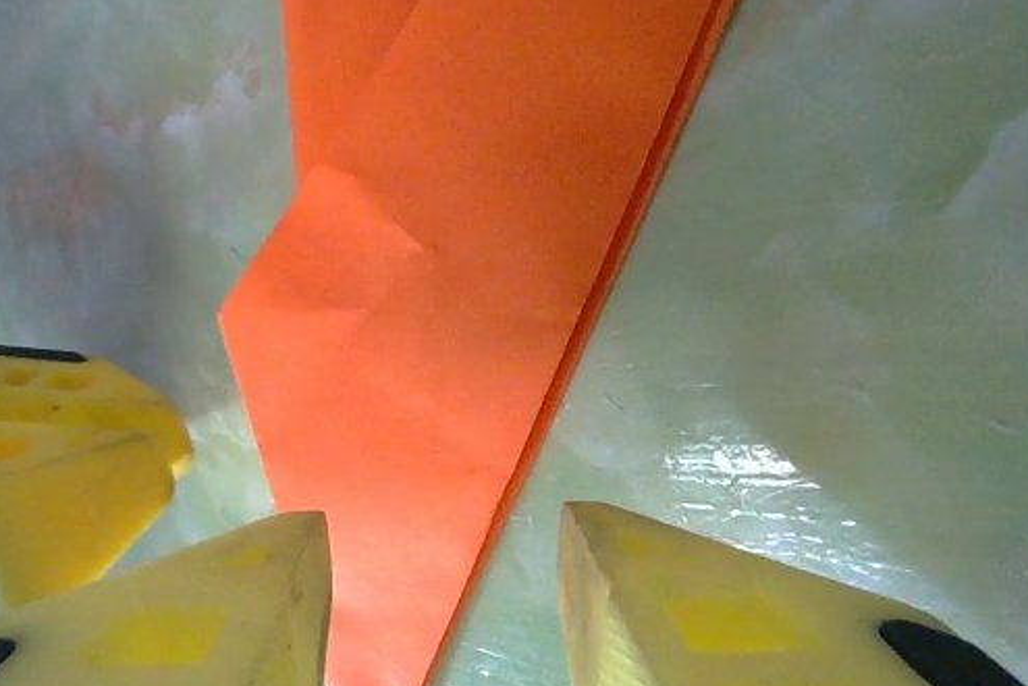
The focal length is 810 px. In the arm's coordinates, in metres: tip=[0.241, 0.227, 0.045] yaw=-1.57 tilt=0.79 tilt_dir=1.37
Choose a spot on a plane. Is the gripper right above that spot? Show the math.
Plane: pixel (487, 252)
Going straight down, the gripper lands at: (608, 432)
Offset right in the image ~ -0.017 m
Offset up in the image ~ 0.025 m
Image right, in the arm's axes = (cos(yaw), sin(yaw)) = (cos(-1.57), sin(-1.57)) = (0.001, -1.000)
Image up, in the arm's axes = (-sin(yaw), cos(yaw)) = (1.000, 0.001)
Move = offset right * image right + offset up * image up = -0.017 * (0.001, -1.000) + 0.025 * (1.000, 0.001) = (0.025, 0.017) m
New position = tip + move = (0.241, 0.227) + (0.025, 0.017) = (0.266, 0.244) m
Distance to move = sqrt(0.025**2 + 0.017**2) = 0.030 m
Lined up (within 0.02 m)? 0.030 >= 0.02, so no
